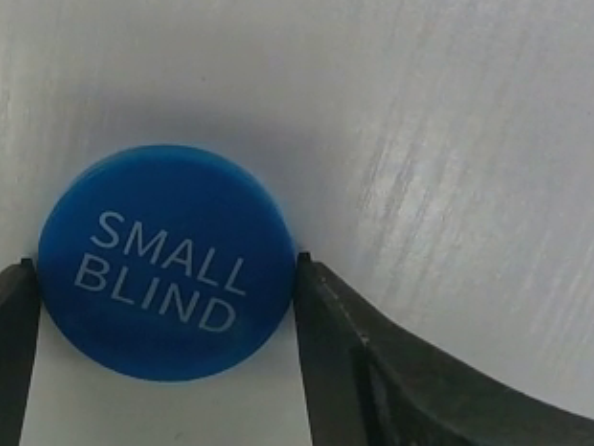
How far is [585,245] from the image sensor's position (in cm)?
15.7

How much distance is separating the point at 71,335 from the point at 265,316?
3.8cm

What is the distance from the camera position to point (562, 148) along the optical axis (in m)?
0.148

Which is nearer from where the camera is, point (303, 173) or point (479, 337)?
point (303, 173)

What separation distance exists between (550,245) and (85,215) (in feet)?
0.299

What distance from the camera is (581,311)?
16.4 centimetres

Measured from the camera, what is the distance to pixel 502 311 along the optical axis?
16.1 cm

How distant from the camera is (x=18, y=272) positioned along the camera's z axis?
0.436 ft

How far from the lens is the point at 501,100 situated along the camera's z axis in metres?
0.142

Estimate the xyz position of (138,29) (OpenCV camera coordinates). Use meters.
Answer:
(-0.028, -0.034, 0.128)

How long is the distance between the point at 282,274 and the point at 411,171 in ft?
0.102

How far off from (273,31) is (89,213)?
0.155 feet

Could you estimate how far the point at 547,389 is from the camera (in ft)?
0.562

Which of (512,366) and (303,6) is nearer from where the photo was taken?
(303,6)

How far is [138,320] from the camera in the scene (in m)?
0.146

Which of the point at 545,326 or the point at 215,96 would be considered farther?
the point at 545,326

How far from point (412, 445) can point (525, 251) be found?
9.2cm

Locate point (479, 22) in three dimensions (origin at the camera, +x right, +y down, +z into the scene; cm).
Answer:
(3.2, -3.5, 13.5)

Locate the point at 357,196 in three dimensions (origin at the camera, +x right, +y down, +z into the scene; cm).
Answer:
(1.1, -0.5, 14.7)

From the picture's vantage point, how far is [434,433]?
0.226ft

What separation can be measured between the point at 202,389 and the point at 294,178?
5.1 cm
